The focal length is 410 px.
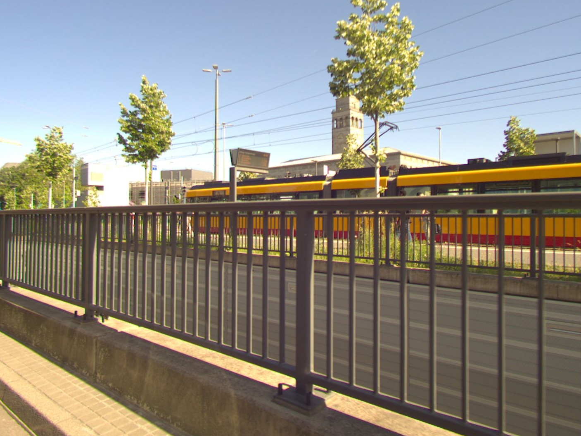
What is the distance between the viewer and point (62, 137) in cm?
2251

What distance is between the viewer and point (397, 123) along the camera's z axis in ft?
62.2

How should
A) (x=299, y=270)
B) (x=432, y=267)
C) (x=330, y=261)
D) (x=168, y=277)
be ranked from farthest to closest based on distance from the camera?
(x=168, y=277), (x=330, y=261), (x=299, y=270), (x=432, y=267)

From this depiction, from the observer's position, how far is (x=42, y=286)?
19.5 metres

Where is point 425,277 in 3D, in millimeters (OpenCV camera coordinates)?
(2399, 1027, 7471)

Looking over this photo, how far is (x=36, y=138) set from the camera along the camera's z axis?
22.1 meters

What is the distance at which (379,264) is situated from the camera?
8638 mm

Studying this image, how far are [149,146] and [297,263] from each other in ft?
29.6

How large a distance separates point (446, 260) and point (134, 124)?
1250 cm

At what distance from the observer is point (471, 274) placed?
279 inches

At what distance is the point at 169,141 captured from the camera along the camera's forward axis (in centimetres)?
1642

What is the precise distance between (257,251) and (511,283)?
23.1 feet

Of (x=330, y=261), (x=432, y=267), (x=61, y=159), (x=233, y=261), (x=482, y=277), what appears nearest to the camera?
(x=482, y=277)

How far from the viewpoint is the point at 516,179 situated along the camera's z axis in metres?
15.0

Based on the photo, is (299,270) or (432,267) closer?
(432,267)

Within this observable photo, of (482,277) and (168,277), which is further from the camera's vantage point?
(168,277)

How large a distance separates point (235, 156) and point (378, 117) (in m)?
6.38

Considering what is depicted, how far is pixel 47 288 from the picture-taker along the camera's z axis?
18.9 metres

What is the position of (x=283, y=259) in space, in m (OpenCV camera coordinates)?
(-0.18, 0.94, 9.67)

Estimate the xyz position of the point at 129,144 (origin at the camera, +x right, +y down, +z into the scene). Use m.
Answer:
(-6.18, -2.75, 15.51)

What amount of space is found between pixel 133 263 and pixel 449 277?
10412 mm

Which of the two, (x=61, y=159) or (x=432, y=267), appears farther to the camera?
(x=61, y=159)

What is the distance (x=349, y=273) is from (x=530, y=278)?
3.22 metres
